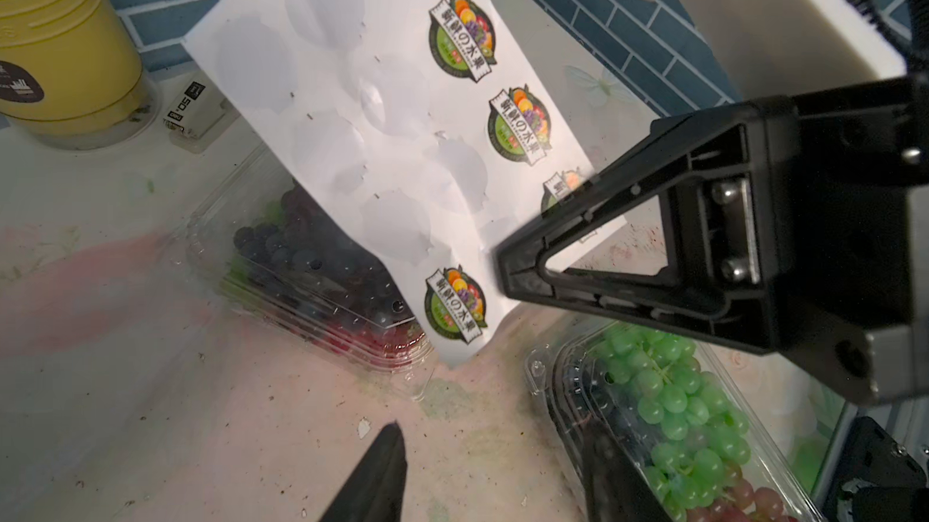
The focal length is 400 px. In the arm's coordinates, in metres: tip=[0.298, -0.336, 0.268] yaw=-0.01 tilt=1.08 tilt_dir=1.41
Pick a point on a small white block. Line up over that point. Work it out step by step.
Small white block: at (196, 112)
Spot straight below the gripper: (404, 468)
Gap right in the picture ≈ -0.228 m
Gap up in the picture ≈ 0.264 m
Picture right, in the arm's axes = (cos(yaw), sin(yaw)) = (cos(-0.01), sin(-0.01)) = (1.000, -0.010)
Picture up, in the arm's axes = (-sin(yaw), cos(yaw)) = (0.010, 1.000)
Move = gap right · picture right + gap up · picture up = -0.228 · (1.000, -0.010) + 0.264 · (0.010, 1.000) = (-0.225, 0.266) m
New position = tip + move = (0.298, -0.336) + (-0.225, 0.266) = (0.073, -0.070) m
Distance to move = √((-0.225)² + 0.266²) = 0.348 m
Already lined up (within 0.02 m)? 0.348 ≥ 0.02, so no
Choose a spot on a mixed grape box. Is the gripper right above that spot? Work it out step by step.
Mixed grape box: at (673, 406)
Spot straight below the gripper: (404, 468)
Gap right in the picture ≈ 0.183 m
Gap up in the picture ≈ 0.035 m
Picture right, in the arm's axes = (cos(yaw), sin(yaw)) = (cos(-0.01), sin(-0.01)) = (1.000, -0.010)
Picture up, in the arm's axes = (-sin(yaw), cos(yaw)) = (0.010, 1.000)
Move = gap right · picture right + gap up · picture up = 0.183 · (1.000, -0.010) + 0.035 · (0.010, 1.000) = (0.183, 0.033) m
New position = tip + move = (0.298, -0.336) + (0.183, 0.033) = (0.481, -0.303) m
Distance to move = √(0.183² + 0.033²) = 0.186 m
Lined up (within 0.02 m)? 0.186 ≥ 0.02, so no
